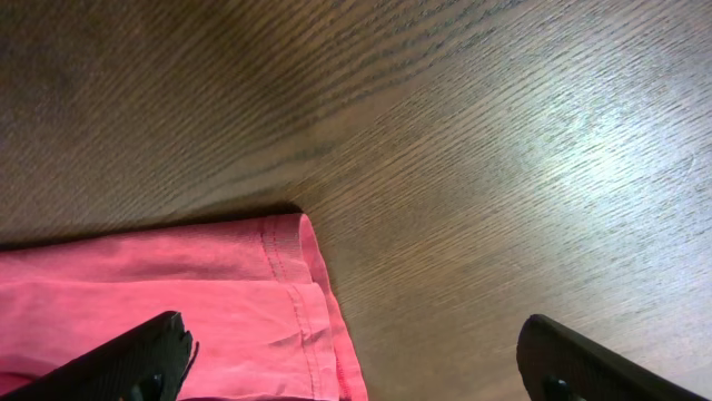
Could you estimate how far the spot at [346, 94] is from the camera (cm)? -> 14.7 cm
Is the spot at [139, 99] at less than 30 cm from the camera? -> Yes
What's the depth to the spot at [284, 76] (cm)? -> 14.3 cm
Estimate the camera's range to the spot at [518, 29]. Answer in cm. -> 13.3 cm
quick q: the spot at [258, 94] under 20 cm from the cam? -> Yes
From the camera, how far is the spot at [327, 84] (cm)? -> 14.4 cm
